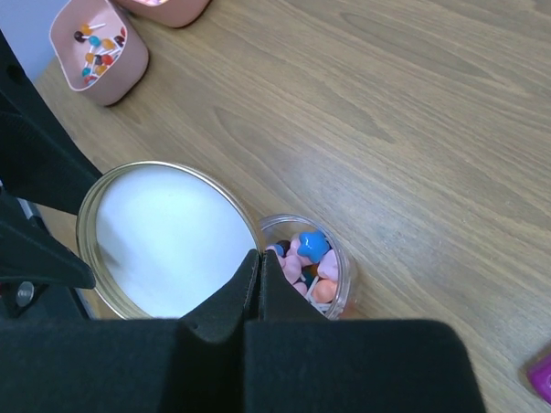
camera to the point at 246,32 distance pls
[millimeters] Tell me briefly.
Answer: Looking through the camera, the point at 246,32 is about 399 mm away.
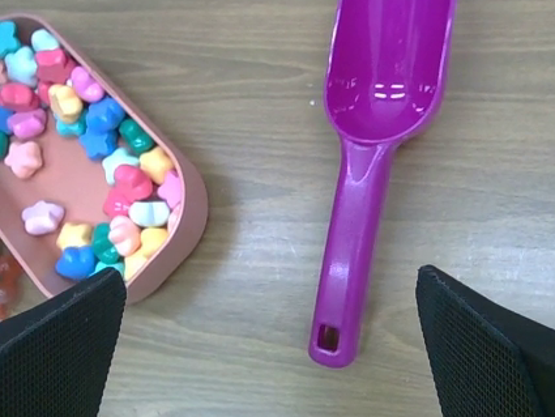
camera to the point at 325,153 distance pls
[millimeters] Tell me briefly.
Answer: Looking through the camera, the point at 325,153 is about 293 mm away.
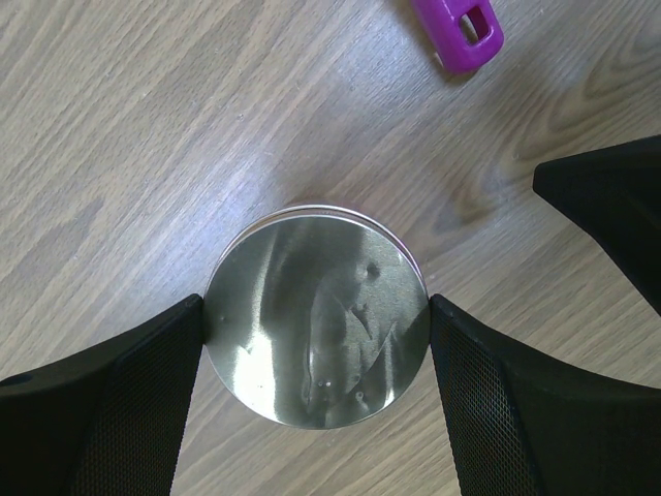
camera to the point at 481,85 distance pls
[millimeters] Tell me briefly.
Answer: Looking through the camera, the point at 481,85 is about 184 mm away.
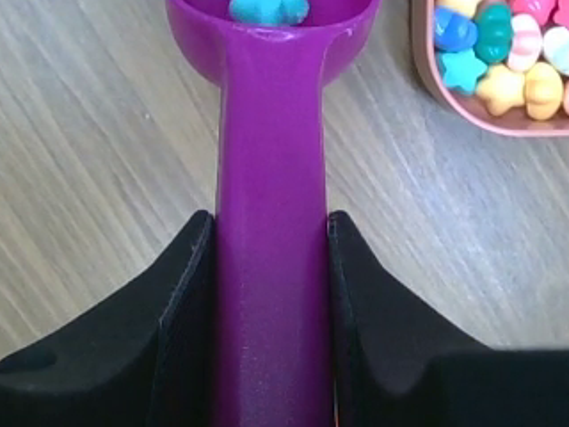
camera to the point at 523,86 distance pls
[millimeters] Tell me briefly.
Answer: Looking through the camera, the point at 523,86 is about 287 mm away.
